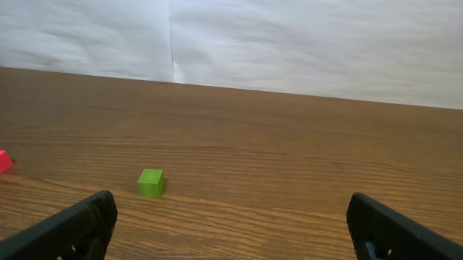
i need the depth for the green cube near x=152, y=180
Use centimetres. 30.9
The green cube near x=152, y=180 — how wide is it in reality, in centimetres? 3.2
